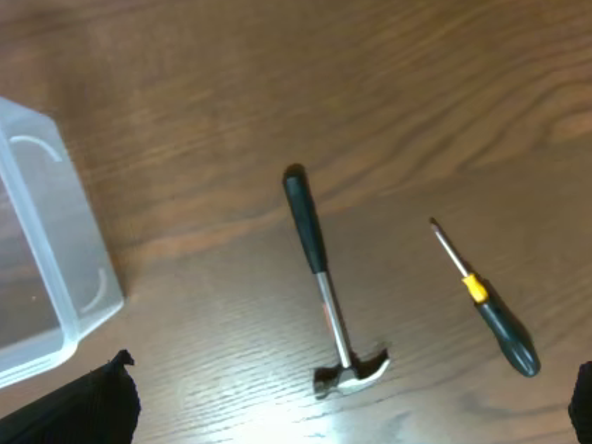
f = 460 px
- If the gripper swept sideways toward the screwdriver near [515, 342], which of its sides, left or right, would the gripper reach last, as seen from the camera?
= right
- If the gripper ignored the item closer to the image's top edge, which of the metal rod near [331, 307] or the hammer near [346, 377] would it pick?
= the hammer
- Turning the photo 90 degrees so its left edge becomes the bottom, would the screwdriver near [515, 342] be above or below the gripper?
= above
